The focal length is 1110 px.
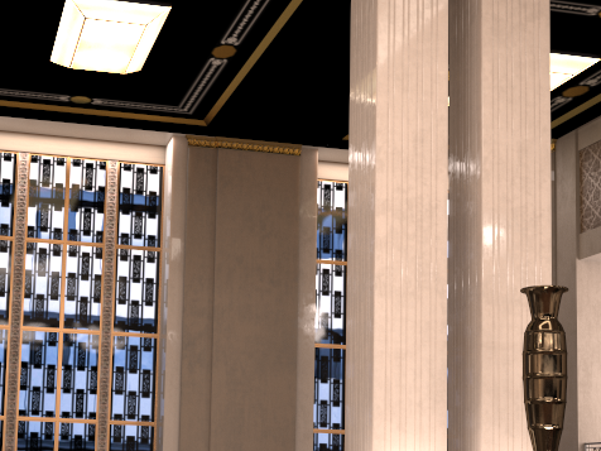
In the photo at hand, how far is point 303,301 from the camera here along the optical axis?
55.6ft

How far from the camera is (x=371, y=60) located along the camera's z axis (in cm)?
1059

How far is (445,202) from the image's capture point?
409 inches

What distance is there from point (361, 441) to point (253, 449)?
6.49m

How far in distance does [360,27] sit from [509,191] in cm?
210

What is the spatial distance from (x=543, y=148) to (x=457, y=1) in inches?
69.3

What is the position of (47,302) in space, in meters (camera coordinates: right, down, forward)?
(-3.77, 1.13, 16.31)

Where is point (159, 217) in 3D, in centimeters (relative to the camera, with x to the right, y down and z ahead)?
(-217, -12, 1714)

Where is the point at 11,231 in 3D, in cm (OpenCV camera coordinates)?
(-430, 8, 1638)

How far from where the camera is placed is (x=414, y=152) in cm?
1039

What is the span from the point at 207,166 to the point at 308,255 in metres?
2.05

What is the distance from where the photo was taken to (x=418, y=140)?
10.4 meters

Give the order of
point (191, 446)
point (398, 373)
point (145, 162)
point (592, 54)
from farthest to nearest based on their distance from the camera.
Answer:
point (145, 162) > point (191, 446) > point (592, 54) > point (398, 373)

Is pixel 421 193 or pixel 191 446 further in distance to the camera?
pixel 191 446

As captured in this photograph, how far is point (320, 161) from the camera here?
18.1 m

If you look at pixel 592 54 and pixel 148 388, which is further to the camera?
pixel 148 388

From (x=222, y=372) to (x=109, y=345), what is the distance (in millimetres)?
1773

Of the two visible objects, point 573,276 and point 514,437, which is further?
point 573,276

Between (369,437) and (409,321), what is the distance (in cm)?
110

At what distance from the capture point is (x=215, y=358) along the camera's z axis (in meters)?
16.3

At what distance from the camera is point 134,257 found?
16883 millimetres

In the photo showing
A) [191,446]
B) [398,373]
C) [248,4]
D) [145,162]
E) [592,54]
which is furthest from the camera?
[145,162]

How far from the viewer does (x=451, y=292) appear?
35.8 feet
